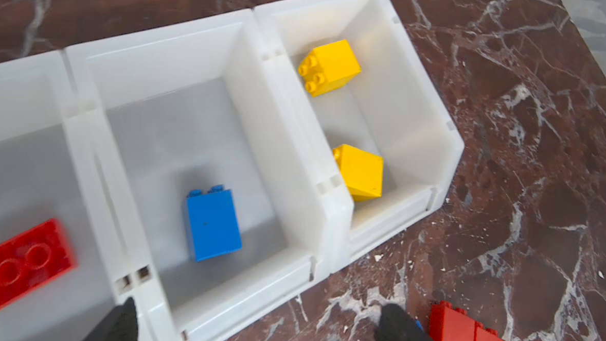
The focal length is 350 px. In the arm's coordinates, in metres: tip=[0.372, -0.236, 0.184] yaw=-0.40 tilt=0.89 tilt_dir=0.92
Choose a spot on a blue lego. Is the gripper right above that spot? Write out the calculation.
Blue lego: at (213, 225)
Going straight down, the gripper lands at: (187, 294)
Offset right in the image ≈ 0.010 m
Offset up in the image ≈ 0.040 m
Image right, in the arm's axes = (cos(yaw), sin(yaw)) = (cos(-0.40), sin(-0.40)) = (0.921, -0.389)
Image up, in the arm's axes = (-sin(yaw), cos(yaw)) = (0.389, 0.921)
Move = offset right × image right + offset up × image up = 0.010 × (0.921, -0.389) + 0.040 × (0.389, 0.921) = (0.025, 0.033) m
Target = tip + move = (0.372, -0.236) + (0.025, 0.033) = (0.397, -0.203) m
Distance to move = √(0.025² + 0.033²) = 0.041 m
Lined up (within 0.02 m)? 0.041 ≥ 0.02, so no
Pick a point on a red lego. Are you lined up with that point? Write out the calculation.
Red lego: at (21, 265)
Going straight down, the gripper lands at: (187, 294)
Offset right in the image ≈ -0.101 m
Offset up in the image ≈ 0.017 m
Image right, in the arm's axes = (cos(yaw), sin(yaw)) = (cos(-0.40), sin(-0.40)) = (0.921, -0.389)
Image up, in the arm's axes = (-sin(yaw), cos(yaw)) = (0.389, 0.921)
Move = offset right × image right + offset up × image up = -0.101 × (0.921, -0.389) + 0.017 × (0.389, 0.921) = (-0.086, 0.055) m
Target = tip + move = (0.372, -0.236) + (-0.086, 0.055) = (0.286, -0.181) m
Distance to move = √((-0.086)² + 0.055²) = 0.102 m
Lined up (within 0.02 m)? 0.102 ≥ 0.02, so no
